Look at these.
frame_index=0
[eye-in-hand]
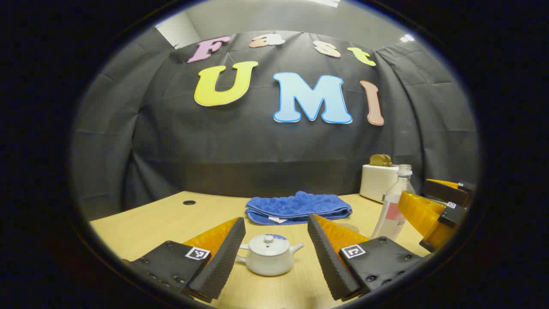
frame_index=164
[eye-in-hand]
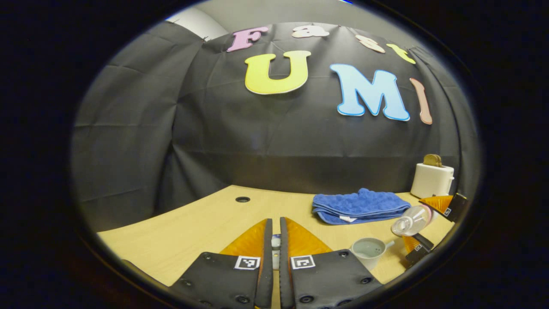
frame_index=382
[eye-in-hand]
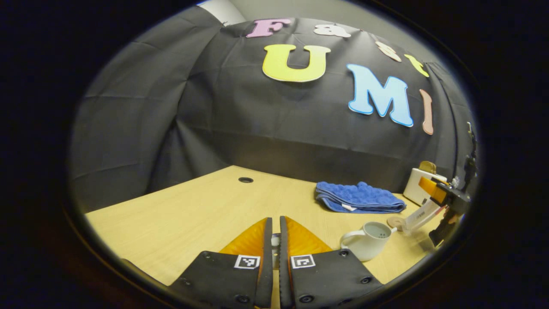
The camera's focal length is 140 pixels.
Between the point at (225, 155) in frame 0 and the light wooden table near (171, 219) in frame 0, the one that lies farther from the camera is the point at (225, 155) in frame 0.
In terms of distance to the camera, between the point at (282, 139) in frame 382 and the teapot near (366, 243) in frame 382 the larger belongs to the point at (282, 139) in frame 382.
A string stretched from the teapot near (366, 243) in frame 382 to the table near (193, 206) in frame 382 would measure 371 mm.
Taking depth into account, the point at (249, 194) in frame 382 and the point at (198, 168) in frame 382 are 485 mm apart.
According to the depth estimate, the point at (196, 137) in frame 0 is 597 mm from the camera.
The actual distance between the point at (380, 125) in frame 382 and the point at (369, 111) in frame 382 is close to 87 mm.
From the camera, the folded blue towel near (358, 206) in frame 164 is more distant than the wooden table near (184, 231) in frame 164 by 124 mm.
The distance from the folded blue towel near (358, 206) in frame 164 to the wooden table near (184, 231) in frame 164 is 514 mm.
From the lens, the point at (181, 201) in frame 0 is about 498 mm away.
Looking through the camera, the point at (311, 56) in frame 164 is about 520 mm away.
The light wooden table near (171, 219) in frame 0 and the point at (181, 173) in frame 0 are 366 mm apart.
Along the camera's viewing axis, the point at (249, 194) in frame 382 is 415 mm out.
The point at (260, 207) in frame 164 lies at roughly 456 mm from the camera.
